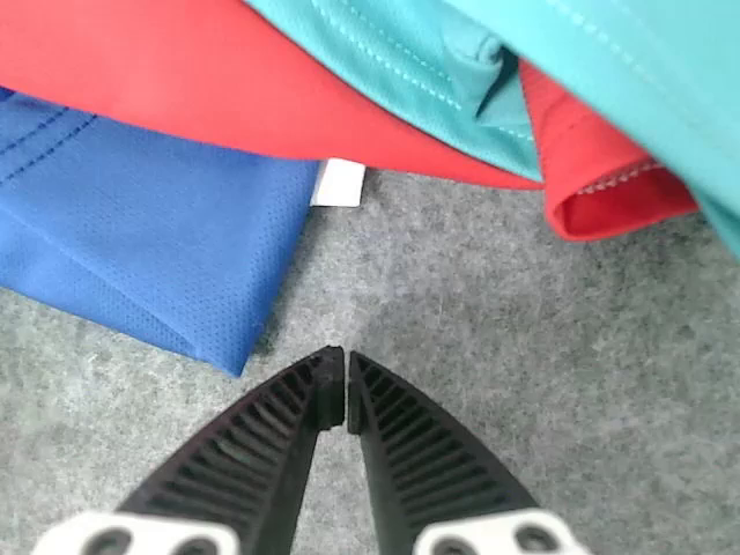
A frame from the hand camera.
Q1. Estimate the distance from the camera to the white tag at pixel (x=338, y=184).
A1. 0.136 m.

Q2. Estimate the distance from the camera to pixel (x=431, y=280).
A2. 0.137 m.

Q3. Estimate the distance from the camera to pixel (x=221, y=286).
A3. 0.133 m.

